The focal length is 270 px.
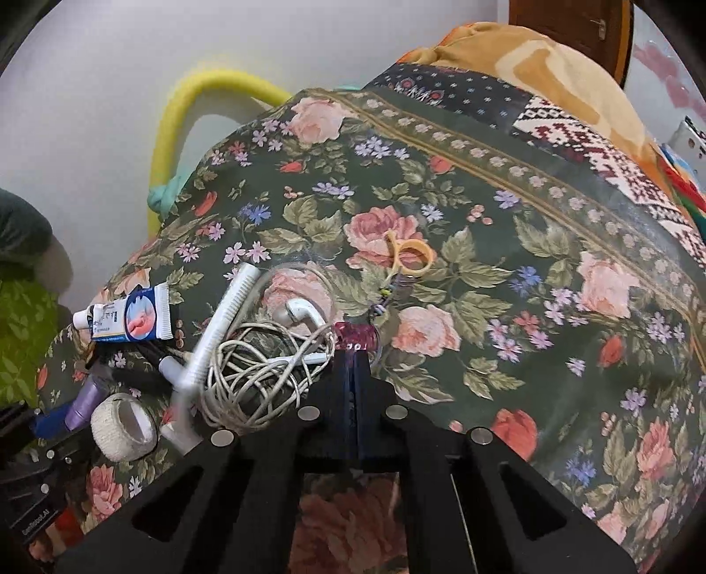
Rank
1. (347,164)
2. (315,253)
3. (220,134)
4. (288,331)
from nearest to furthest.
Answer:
(288,331)
(315,253)
(347,164)
(220,134)

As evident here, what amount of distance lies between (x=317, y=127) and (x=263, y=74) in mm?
707

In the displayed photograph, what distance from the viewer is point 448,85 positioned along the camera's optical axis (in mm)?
204

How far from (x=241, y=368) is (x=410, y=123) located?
238 mm

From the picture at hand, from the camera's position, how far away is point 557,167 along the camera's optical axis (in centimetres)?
15.4

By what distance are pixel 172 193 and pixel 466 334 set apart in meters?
0.620

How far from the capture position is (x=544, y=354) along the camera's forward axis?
0.362 ft

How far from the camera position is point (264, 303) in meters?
0.144

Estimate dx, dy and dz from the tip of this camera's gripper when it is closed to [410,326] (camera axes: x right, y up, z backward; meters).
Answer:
(0.033, 0.018, -0.009)

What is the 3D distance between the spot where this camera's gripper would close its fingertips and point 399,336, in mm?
31

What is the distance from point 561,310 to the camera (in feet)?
0.416

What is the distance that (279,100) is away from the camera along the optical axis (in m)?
0.636

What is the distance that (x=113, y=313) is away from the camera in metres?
0.118

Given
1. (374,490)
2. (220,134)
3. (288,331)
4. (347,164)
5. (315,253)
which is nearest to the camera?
(374,490)

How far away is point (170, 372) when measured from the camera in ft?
0.373

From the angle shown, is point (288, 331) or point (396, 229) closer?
point (288, 331)

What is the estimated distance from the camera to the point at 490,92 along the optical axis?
0.187 metres

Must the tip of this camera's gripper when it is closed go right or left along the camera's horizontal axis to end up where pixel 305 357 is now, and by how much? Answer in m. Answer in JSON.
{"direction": "left", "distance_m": 0.020}

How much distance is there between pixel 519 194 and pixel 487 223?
0.141ft

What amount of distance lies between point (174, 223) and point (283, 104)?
6.05 inches

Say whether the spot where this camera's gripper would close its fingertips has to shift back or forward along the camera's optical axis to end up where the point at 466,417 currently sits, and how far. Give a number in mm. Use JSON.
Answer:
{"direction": "back", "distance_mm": 31}

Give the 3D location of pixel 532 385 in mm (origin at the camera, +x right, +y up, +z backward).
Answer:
(88, -44, -100)

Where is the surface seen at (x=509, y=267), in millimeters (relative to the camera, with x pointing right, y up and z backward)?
(104, 15, -148)

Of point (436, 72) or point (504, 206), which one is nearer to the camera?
point (504, 206)

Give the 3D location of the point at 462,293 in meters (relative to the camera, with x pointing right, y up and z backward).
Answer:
(0.067, -0.001, -0.145)

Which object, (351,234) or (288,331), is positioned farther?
(351,234)

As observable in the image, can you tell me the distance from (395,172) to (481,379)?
16.4 cm
